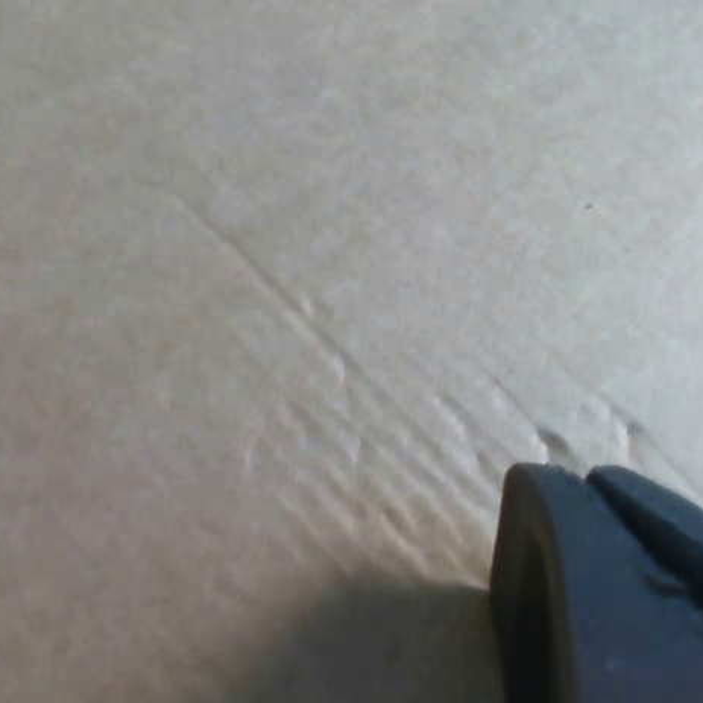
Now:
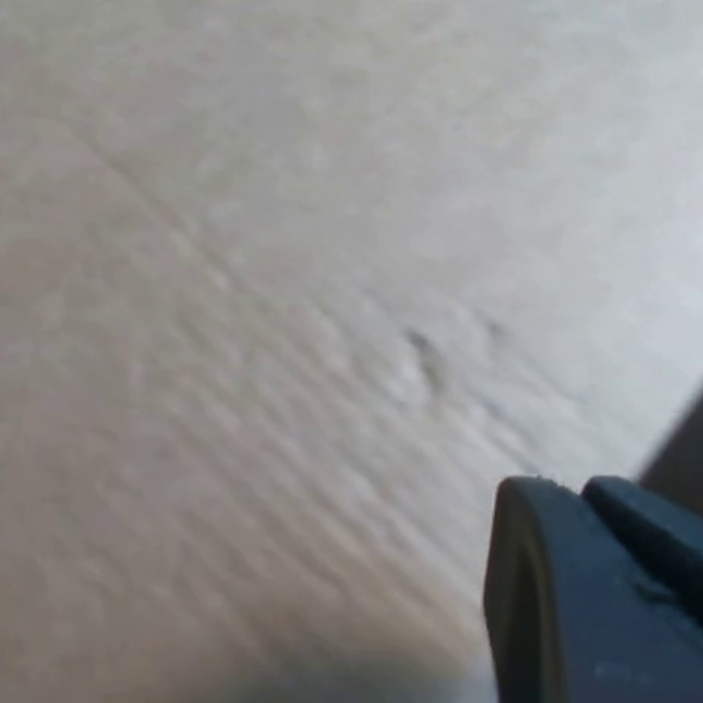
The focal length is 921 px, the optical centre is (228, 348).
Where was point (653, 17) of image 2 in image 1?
out of view
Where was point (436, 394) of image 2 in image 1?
hidden
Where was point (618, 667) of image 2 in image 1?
on the gripper
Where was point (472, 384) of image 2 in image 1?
hidden
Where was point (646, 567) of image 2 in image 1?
on the gripper
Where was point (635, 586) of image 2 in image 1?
on the gripper
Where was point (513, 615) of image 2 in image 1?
on the gripper
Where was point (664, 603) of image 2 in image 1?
on the gripper
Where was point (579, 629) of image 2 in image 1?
on the gripper
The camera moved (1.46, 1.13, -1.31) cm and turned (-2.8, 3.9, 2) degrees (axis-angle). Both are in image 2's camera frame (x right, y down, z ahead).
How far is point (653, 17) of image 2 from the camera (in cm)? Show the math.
Same point in image 1: out of view, so can't triangulate
Estimated depth ≈ 35.1 cm
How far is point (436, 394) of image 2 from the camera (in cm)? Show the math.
Same point in image 1: hidden, so can't triangulate
Estimated depth ≈ 25.8 cm
